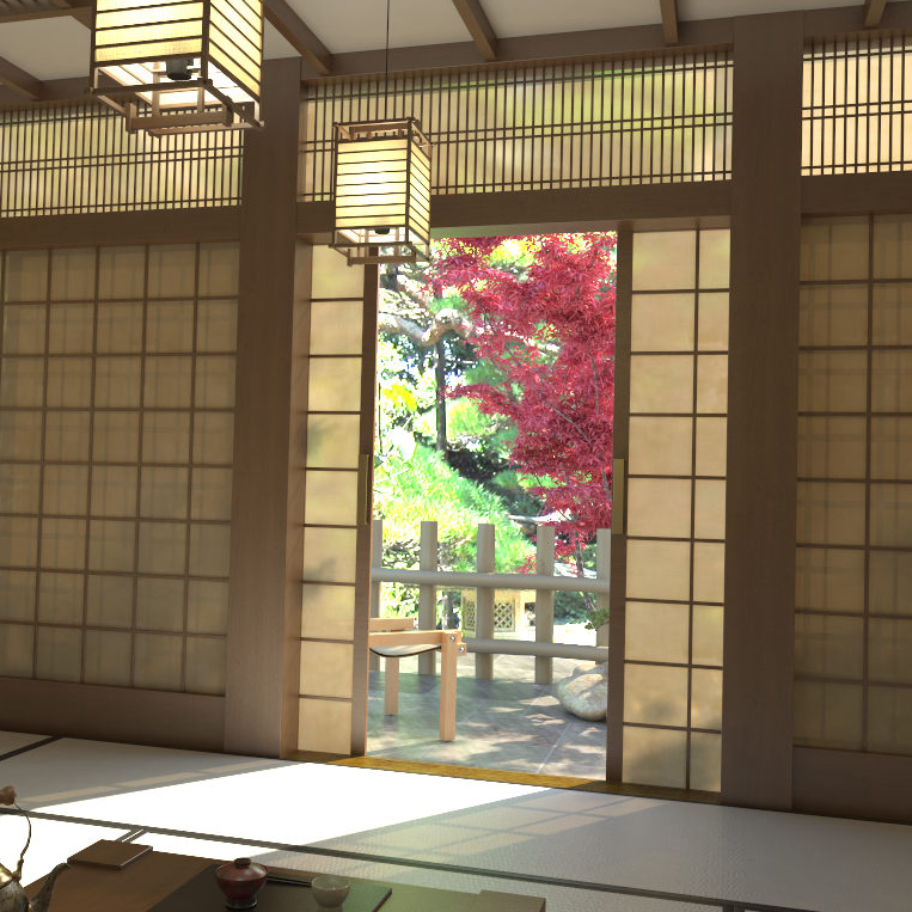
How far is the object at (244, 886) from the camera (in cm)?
203.2
